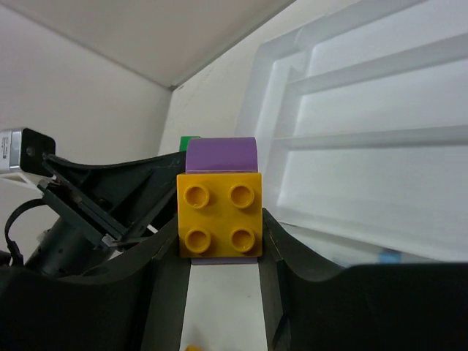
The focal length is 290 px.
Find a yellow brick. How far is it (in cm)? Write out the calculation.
Pixel: (220, 204)
Opposite edges: (219, 174), (220, 257)
Size in pixels = √((220 - 219)² + (257 - 174)²) = 83 px
Real size ≈ 3.2 cm
Distance from the camera = focal length · real size / size in pixels = 290 · 3.2 / 83 = 11.2 cm
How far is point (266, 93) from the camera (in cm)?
47.4
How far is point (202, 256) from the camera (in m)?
0.111
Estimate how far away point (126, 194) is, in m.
0.228
